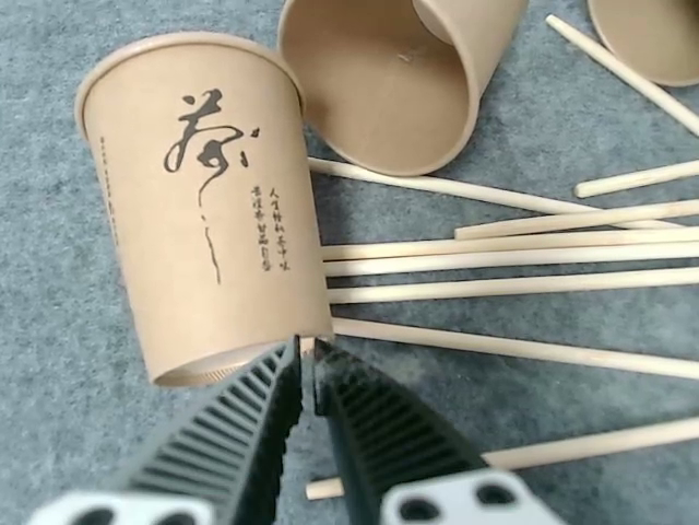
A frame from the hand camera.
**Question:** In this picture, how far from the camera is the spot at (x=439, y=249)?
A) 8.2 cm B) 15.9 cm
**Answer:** B) 15.9 cm

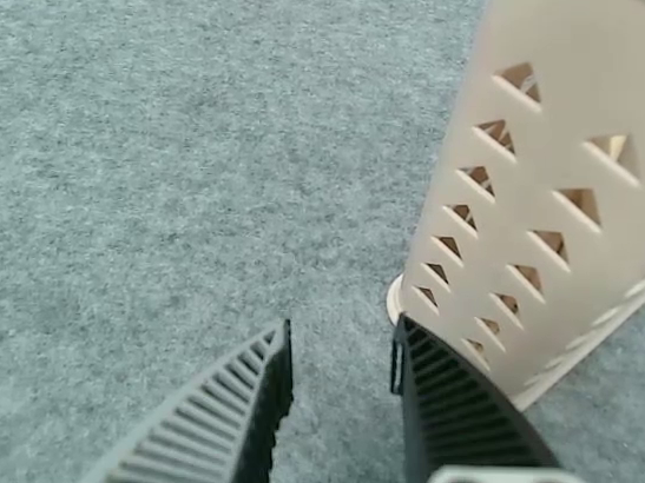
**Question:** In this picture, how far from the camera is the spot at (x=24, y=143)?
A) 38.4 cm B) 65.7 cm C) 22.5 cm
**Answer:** C) 22.5 cm

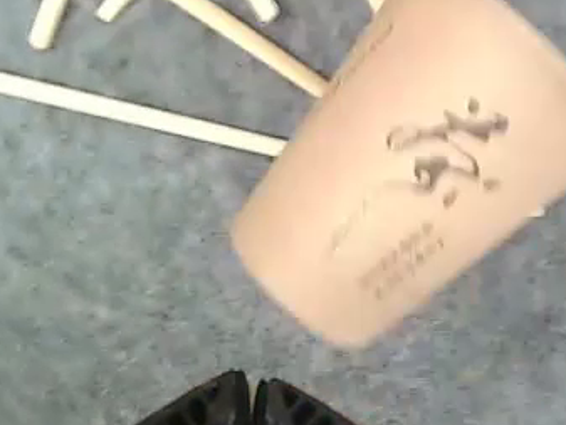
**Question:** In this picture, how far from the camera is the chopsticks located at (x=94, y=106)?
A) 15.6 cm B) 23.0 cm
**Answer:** B) 23.0 cm

